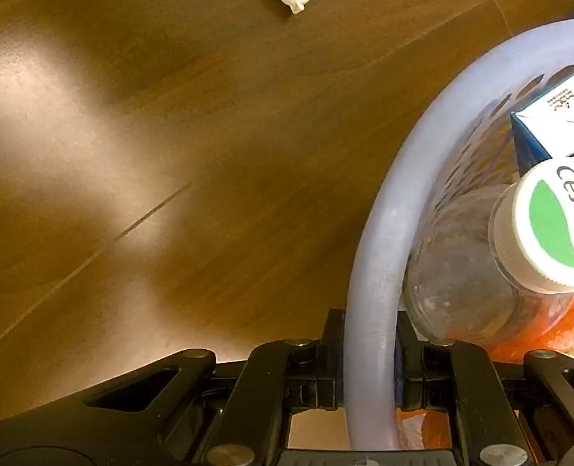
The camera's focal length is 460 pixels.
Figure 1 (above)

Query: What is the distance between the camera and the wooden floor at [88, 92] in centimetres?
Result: Around 23.1 centimeters.
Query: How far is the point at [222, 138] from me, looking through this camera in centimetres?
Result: Around 26.4 centimeters.
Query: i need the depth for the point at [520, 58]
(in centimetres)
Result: Around 11.6 centimeters.
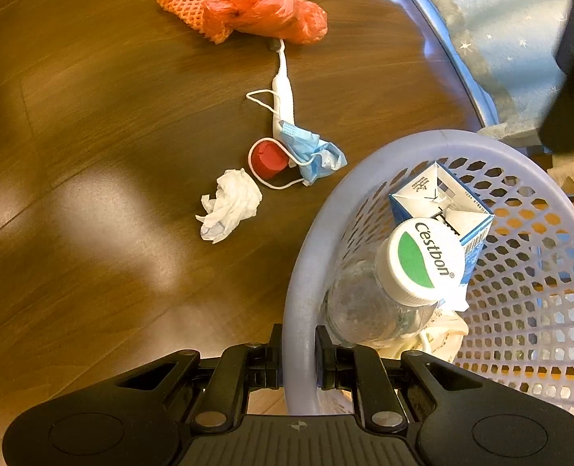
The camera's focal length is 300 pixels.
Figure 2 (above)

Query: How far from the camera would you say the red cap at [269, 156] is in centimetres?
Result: Around 26.6 centimeters.
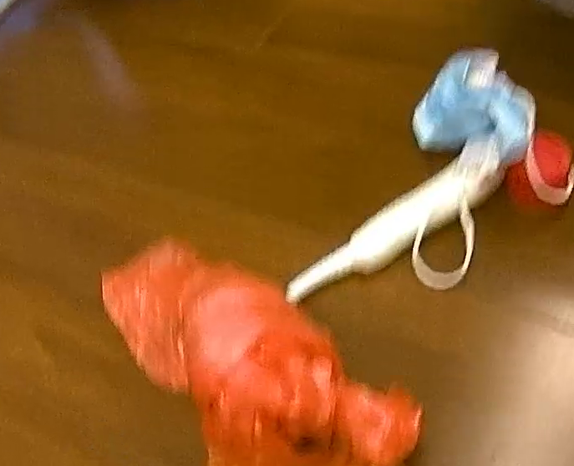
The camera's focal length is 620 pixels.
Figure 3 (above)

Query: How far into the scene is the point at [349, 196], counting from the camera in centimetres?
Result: Around 35.1 centimeters.
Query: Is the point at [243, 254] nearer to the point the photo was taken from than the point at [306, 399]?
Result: No.
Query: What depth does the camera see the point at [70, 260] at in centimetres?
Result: Around 38.1 centimeters.
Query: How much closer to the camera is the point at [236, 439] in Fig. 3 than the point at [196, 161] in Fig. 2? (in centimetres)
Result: 3.9 centimeters.
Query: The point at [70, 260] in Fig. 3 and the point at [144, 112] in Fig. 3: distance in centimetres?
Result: Around 13.1 centimeters.
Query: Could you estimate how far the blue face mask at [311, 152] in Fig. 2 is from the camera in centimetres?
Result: Around 26.1 centimeters.
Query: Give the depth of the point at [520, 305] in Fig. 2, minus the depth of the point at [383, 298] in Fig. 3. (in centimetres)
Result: -13.6 centimeters.
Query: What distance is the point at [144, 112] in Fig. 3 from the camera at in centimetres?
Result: Around 45.1 centimeters.
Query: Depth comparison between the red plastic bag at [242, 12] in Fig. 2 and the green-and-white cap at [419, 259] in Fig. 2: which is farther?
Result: The red plastic bag.
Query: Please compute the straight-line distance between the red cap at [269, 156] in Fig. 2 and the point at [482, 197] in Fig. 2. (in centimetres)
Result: Around 18.3 centimeters.
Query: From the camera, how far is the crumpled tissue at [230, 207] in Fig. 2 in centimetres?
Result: Around 23.3 centimeters.
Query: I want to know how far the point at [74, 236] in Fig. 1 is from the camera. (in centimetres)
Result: Around 23.3 centimeters.
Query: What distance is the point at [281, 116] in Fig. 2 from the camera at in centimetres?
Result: Around 28.9 centimeters.
